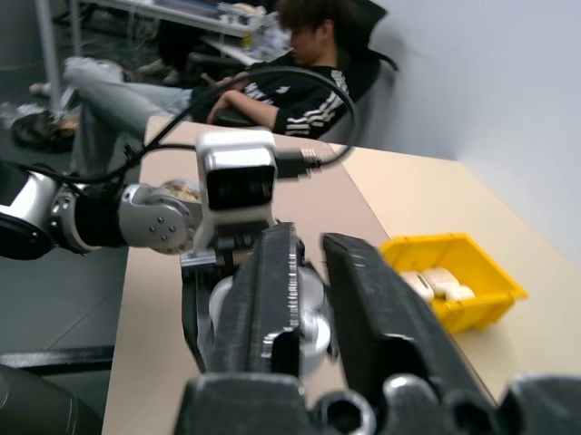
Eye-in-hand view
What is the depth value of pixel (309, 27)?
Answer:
~42.8 inches
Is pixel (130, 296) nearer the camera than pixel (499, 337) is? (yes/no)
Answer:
yes
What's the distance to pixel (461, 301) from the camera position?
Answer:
~15.4 inches
